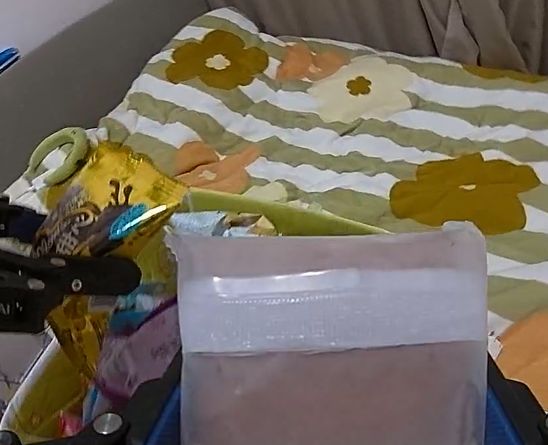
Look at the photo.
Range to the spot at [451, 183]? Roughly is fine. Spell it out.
twenty-five inches

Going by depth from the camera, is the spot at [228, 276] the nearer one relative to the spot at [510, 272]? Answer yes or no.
yes

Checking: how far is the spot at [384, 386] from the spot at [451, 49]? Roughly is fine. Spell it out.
forty-four inches

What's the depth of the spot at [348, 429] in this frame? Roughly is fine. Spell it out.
four inches

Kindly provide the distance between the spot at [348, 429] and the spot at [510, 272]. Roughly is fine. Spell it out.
twenty inches

